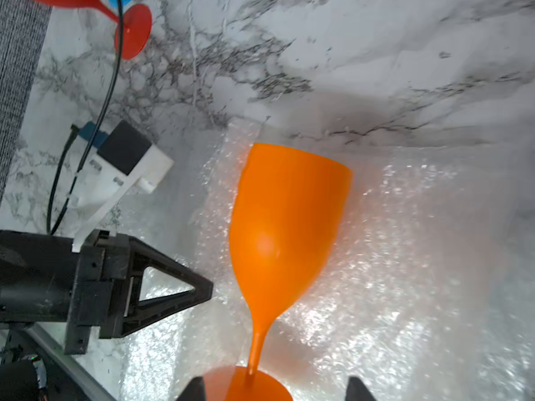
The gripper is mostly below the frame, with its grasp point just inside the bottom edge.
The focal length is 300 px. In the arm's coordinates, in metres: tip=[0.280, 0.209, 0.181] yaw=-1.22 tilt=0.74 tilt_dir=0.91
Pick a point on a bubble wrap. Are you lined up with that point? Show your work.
Bubble wrap: pixel (397, 320)
Going straight down, the gripper lands at: (368, 323)
Offset right in the image ≈ 0.022 m
Offset up in the image ≈ 0.004 m
Image right, in the arm's axes = (cos(yaw), sin(yaw)) = (cos(-1.22), sin(-1.22)) = (0.344, -0.939)
Image up, in the arm's axes = (-sin(yaw), cos(yaw)) = (0.939, 0.344)
Move = offset right * image right + offset up * image up = 0.022 * (0.344, -0.939) + 0.004 * (0.939, 0.344) = (0.011, -0.019) m
Goal = tip + move = (0.280, 0.209) + (0.011, -0.019) = (0.291, 0.190) m
Length of the move = sqrt(0.011^2 + (-0.019)^2) = 0.022 m
Lined up (within 0.02 m)? 0.022 >= 0.02, so no
